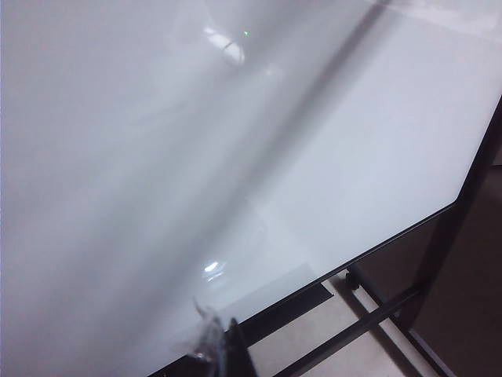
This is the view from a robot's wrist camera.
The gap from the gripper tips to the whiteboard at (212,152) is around 24.3 cm.
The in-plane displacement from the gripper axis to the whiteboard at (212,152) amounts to 3.5 cm left and 4.9 cm down.
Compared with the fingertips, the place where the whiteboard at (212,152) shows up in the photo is higher.
